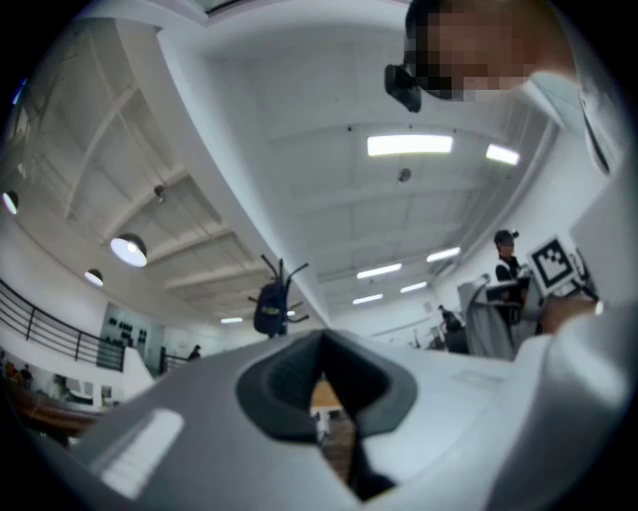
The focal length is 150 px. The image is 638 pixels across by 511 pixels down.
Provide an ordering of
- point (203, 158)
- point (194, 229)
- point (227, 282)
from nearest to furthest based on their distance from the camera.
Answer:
point (203, 158), point (194, 229), point (227, 282)

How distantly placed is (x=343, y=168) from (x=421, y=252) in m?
4.39

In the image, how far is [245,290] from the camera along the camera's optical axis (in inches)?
200.53

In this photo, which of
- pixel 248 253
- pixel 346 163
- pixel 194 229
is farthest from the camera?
pixel 248 253

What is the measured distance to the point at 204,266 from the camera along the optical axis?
3.93 metres

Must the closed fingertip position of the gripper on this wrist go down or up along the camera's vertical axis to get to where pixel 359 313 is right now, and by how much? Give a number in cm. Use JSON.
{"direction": "down", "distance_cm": 248.5}

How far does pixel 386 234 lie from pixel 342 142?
272.8 centimetres

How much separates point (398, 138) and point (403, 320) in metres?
6.55

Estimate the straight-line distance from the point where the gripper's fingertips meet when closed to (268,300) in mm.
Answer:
592

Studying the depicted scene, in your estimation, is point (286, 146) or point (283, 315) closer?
point (283, 315)

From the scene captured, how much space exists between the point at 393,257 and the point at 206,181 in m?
5.34

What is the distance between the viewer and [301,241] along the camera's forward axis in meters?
3.21

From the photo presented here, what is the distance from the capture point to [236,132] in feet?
3.37

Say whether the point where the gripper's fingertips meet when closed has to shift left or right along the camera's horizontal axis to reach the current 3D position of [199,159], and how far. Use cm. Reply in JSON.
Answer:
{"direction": "left", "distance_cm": 71.3}

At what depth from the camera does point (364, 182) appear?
103.63 inches

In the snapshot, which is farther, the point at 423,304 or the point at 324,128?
the point at 423,304

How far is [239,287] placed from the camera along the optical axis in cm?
488.8

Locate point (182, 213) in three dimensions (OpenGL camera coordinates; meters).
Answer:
(-2.891, 0.895, -2.459)

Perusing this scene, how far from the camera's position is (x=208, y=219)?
108.50 inches

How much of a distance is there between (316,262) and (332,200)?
207.7 centimetres

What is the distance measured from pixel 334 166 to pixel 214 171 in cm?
207.1

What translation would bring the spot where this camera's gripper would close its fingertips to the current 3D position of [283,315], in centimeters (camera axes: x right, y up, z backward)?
(-18.6, -24.1, -58.2)

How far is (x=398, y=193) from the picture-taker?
286.5cm

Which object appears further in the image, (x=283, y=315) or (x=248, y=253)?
(x=248, y=253)

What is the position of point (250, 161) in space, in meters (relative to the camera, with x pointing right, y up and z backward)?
(-0.699, 0.950, -1.291)

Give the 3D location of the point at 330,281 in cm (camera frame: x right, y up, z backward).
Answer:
(34.6, -89.5, -501.5)

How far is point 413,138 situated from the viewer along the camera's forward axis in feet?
4.12
